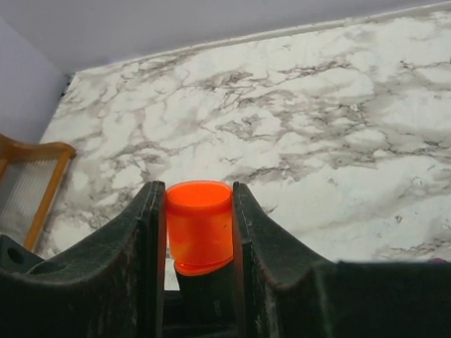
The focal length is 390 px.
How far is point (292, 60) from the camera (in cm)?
57.0
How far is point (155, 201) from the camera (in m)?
0.121
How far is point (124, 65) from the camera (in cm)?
77.2
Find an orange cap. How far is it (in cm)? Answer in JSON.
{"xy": [198, 204], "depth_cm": 13.8}
